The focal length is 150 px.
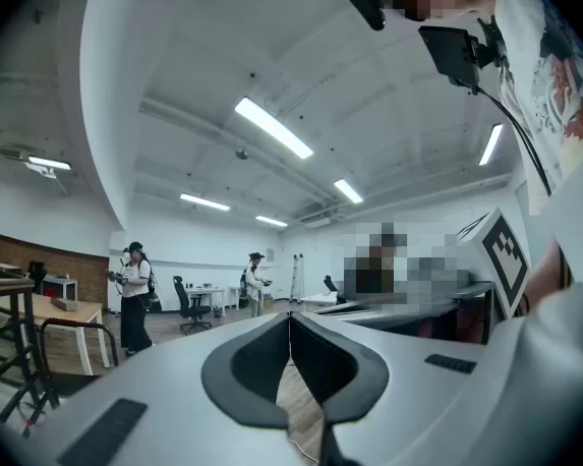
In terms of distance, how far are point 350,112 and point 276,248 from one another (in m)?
5.77

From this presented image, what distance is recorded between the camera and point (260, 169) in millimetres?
3513

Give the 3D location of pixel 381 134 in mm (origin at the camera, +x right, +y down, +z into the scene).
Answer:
(1911, -2091, 2725)

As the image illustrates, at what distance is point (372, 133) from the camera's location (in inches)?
106.98

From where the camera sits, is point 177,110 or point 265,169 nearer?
point 177,110

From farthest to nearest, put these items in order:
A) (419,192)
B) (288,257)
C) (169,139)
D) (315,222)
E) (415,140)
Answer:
1. (288,257)
2. (315,222)
3. (419,192)
4. (415,140)
5. (169,139)

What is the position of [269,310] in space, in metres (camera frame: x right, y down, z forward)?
(-0.728, 2.582, 4.734)

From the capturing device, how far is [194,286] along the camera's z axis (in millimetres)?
4163

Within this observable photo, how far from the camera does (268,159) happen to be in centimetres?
306.6

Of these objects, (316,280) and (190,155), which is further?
(316,280)

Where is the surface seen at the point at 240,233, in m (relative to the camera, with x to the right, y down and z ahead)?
(-1.939, 0.017, 5.704)

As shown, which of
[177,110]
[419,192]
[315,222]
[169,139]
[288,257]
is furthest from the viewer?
[288,257]

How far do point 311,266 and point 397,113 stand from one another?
5243 millimetres

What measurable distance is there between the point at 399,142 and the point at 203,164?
449.6cm

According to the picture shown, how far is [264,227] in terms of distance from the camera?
662.0cm

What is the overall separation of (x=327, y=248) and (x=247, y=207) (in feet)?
10.33

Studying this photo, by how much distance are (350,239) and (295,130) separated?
3736mm

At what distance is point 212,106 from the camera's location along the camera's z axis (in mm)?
1904

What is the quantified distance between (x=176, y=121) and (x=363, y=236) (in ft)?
17.94

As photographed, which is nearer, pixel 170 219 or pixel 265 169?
pixel 265 169

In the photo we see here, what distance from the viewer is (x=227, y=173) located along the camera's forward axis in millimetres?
3505

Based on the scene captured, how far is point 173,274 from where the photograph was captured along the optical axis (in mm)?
3761

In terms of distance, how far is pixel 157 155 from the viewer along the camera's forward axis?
246.6cm
